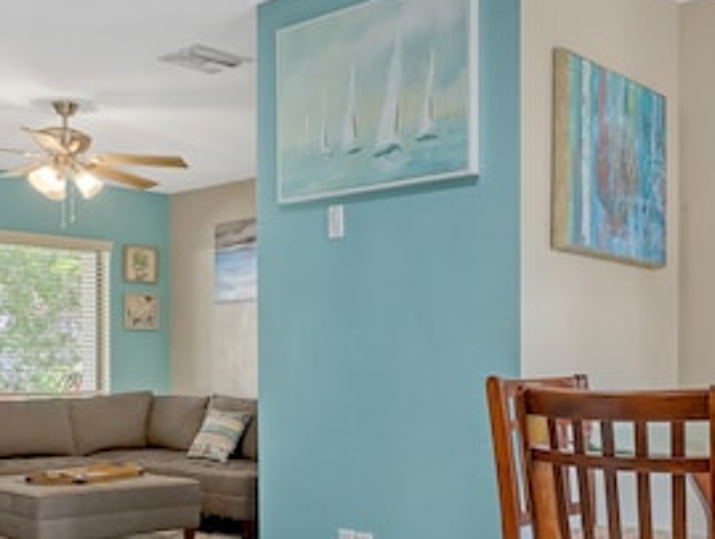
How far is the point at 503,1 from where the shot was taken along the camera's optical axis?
9.98ft

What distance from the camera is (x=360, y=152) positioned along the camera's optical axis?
3.39 m

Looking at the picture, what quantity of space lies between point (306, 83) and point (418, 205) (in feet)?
2.13

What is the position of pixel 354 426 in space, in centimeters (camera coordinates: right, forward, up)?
(0, 340, -51)

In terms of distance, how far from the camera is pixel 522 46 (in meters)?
3.00

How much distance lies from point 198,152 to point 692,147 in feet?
12.5

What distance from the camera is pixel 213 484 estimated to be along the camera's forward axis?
601 cm

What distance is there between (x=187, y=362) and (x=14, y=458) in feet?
5.18

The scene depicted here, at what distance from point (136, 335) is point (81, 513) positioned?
312cm

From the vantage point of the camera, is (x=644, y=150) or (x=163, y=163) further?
(x=163, y=163)

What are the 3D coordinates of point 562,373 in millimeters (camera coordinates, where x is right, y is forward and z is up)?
(612, 3052, -309)

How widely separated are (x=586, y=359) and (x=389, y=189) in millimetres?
814

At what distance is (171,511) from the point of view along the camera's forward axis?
5.34 metres

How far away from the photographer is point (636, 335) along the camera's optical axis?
3.35 m

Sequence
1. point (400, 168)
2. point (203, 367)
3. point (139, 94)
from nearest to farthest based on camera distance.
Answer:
point (400, 168) < point (139, 94) < point (203, 367)

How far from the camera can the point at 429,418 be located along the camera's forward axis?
10.3ft

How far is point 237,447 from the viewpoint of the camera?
21.2 ft

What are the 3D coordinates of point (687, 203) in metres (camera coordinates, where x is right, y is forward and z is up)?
(1.15, 3.54, 0.24)

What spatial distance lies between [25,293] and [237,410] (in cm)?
191

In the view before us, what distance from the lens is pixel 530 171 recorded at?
3.00 meters

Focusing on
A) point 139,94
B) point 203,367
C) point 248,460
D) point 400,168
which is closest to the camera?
point 400,168

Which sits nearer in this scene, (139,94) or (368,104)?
(368,104)
